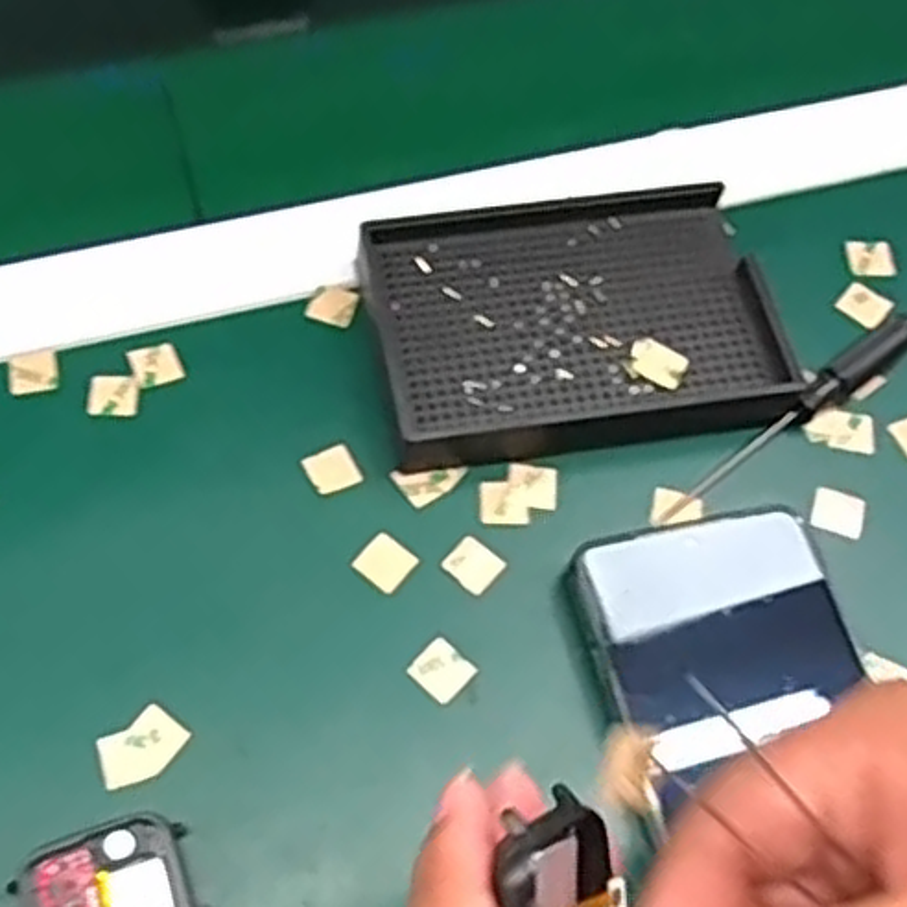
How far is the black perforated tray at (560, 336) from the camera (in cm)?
39.2
